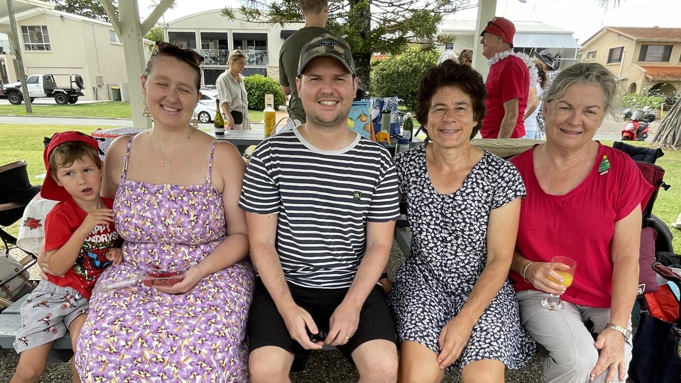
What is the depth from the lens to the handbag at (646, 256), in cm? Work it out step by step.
Edges: (649, 227), (648, 292)
Physical span across the view ~ 33.0 cm
Apparent span = sqrt((649 - 648)**2 + (292 - 227)**2) = 65 px
Focal length ~ 380 px
Depth = focal length * physical span / apparent span = 380 * 33.0 / 65 = 192.9 cm
